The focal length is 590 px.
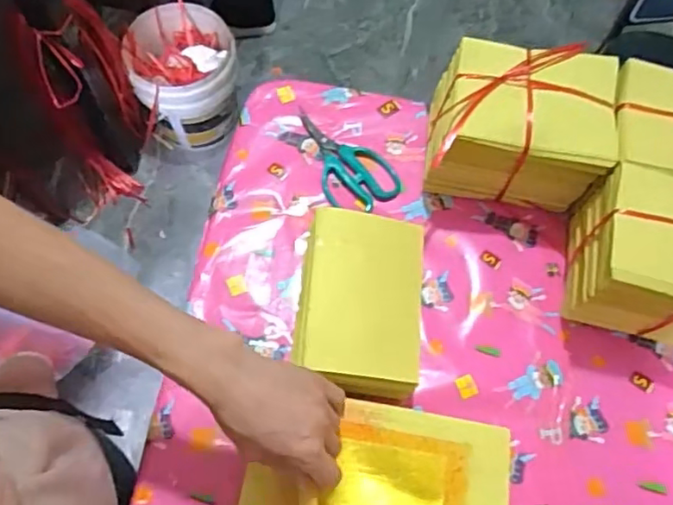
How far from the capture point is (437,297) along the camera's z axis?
62.9 centimetres

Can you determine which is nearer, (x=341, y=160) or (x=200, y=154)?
(x=341, y=160)

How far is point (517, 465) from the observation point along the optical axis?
57.0 centimetres

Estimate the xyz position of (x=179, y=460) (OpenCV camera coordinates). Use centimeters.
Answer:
(-14.7, 19.6, 56.0)

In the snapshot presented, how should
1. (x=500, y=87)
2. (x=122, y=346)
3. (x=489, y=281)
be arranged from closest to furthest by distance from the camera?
(x=122, y=346)
(x=500, y=87)
(x=489, y=281)

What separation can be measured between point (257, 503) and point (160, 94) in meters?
0.997

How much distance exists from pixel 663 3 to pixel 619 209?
2.534ft

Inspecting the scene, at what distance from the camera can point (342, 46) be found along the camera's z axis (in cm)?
165.6

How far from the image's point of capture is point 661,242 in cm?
52.3

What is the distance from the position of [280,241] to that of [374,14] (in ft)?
3.978

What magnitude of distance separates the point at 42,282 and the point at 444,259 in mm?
406

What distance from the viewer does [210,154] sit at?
152.0 centimetres

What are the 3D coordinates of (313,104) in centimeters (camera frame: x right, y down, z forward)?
(-2.7, -17.7, 71.0)

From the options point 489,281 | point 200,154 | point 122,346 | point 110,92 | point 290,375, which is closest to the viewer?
point 122,346

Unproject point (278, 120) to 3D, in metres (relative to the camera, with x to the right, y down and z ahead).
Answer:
(-0.068, -0.155, 0.696)

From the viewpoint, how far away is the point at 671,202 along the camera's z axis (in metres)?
0.543

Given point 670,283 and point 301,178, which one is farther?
point 301,178

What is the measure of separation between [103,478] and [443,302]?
35.9 centimetres

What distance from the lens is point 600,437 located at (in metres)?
0.585

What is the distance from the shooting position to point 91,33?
1.202m

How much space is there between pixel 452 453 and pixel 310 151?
359 millimetres

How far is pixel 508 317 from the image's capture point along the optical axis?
0.628 meters
